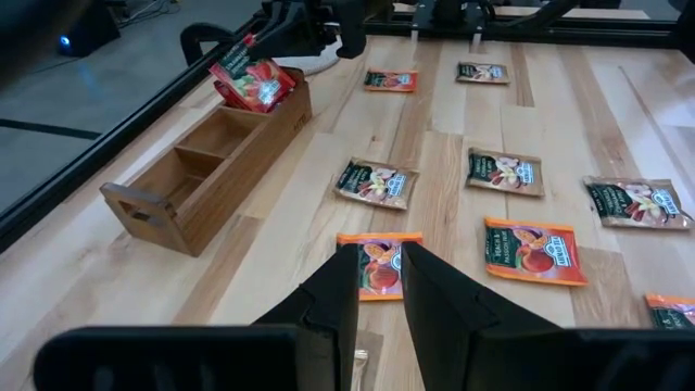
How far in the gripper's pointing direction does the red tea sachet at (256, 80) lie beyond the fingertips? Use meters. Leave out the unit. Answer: 0.320
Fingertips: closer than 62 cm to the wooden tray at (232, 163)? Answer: Yes
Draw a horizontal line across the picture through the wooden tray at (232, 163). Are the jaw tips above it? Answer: No
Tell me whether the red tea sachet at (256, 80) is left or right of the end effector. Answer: left
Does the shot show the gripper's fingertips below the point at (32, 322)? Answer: No
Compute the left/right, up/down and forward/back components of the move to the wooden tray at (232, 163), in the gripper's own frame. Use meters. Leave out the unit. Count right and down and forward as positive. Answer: (-0.120, 0.025, 0.222)
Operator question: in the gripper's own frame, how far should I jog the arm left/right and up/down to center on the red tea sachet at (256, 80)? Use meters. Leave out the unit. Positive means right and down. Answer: (-0.116, -0.045)
